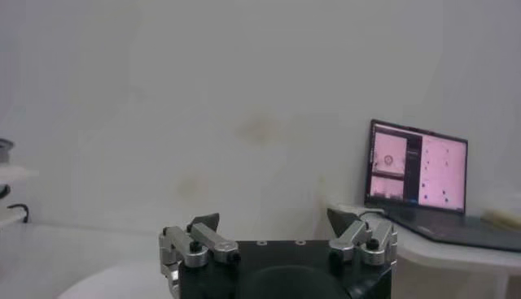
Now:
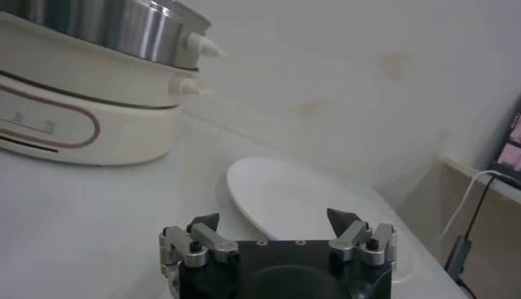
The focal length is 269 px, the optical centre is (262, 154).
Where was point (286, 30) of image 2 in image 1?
[143, 116]
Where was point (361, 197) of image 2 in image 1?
hidden
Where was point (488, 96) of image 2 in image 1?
[344, 139]
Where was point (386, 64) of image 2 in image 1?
[247, 130]
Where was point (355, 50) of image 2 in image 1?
[215, 123]
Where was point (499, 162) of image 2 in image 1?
[371, 194]
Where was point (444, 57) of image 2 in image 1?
[296, 114]
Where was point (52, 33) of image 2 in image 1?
out of view
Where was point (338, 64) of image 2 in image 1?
[202, 138]
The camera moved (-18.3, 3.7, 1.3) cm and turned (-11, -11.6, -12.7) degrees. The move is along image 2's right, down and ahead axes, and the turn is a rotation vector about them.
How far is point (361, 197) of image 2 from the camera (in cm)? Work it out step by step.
Match in image 1: hidden, so can't triangulate
Estimated depth: about 64.8 cm
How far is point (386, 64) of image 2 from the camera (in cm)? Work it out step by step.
Match in image 1: (247, 130)
Lens distortion: small
With the camera's turn undone = (247, 130) rotated by (11, 11.6, 12.7) degrees = (314, 79)
Disparity in x = 314 - 386 = -72 px
Pixels from centre = 314 - 262 = 52 px
Depth = (focal length * move right - pixels from centre * move ahead) / disparity = (269 * (-18.3) - 52 * 1.3) / (-72) = (-4922.7 - 67.6) / (-72) = -4990.3 / (-72) = 69.3 cm
